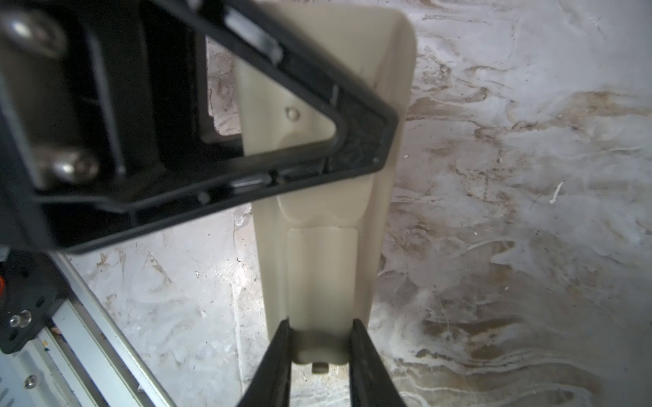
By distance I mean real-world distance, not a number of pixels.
I want to know how far the spot at pixel (x=497, y=281) is from the spot at pixel (x=430, y=50).
186 millimetres
What distance is there between the spot at pixel (x=130, y=258) and the spot at pixel (x=564, y=298)?
349 millimetres
How far back from the lens is the spot at pixel (x=453, y=162)?
184 millimetres
How far is the spot at pixel (x=453, y=162) located from the spot at pixel (x=401, y=309)?
115 millimetres
Depth-wise, which is further back, the spot at pixel (x=130, y=258) or the spot at pixel (x=395, y=363)?
the spot at pixel (x=130, y=258)
